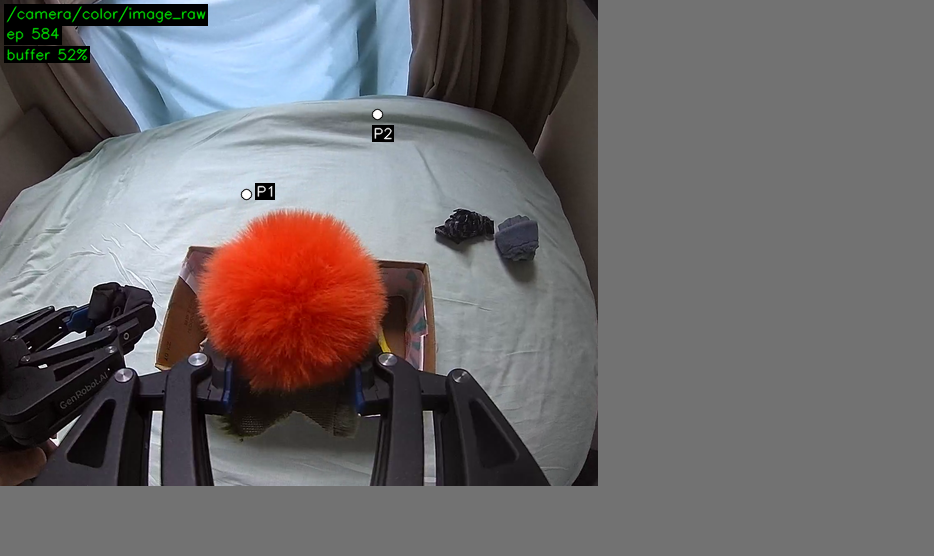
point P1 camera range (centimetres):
49
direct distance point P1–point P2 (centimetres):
36
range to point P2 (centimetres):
53
